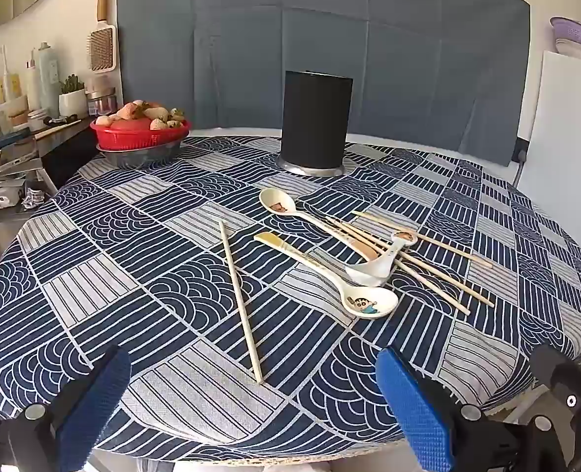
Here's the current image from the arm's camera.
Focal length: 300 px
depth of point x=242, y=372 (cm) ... 17.6
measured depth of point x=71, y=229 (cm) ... 28.9
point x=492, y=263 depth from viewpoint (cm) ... 32.3
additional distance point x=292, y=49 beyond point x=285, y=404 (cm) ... 45.0
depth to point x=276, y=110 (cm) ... 69.1
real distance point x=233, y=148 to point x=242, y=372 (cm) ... 47.9
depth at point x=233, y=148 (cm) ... 57.1
